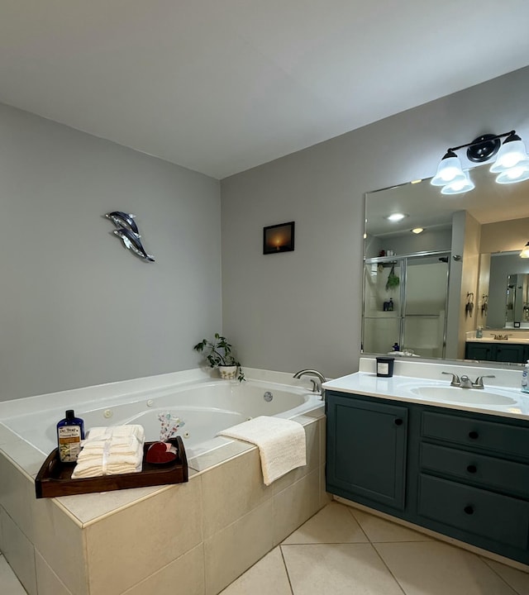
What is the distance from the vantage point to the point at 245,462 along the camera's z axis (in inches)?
61.4

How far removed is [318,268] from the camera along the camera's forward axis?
267 cm

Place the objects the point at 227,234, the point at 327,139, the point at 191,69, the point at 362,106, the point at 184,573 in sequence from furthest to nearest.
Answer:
the point at 227,234
the point at 327,139
the point at 362,106
the point at 191,69
the point at 184,573

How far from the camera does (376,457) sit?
1854 millimetres

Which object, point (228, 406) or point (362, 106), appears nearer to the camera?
point (362, 106)

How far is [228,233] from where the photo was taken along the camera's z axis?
131 inches

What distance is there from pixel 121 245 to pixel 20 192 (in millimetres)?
698

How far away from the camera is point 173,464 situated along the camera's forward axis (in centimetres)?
130

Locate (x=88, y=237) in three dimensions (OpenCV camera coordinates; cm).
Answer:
(-127, -43, 242)

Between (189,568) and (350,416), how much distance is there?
1.08m

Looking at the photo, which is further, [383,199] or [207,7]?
[383,199]

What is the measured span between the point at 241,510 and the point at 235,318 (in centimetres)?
190

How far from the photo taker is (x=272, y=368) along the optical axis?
2982 millimetres

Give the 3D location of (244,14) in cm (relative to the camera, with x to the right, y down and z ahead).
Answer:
(-9, -125, 148)

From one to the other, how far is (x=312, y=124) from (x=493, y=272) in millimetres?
1521

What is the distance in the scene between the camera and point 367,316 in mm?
2412

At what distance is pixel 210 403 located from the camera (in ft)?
9.51

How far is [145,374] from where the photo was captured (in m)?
2.74

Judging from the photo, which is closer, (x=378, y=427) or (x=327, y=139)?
(x=378, y=427)

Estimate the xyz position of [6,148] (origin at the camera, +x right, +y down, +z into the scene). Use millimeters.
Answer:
(-1582, -914, 2059)

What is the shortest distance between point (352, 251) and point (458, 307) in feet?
2.61

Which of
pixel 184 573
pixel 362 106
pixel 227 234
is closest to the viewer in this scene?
pixel 184 573

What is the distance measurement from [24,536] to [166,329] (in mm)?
1667
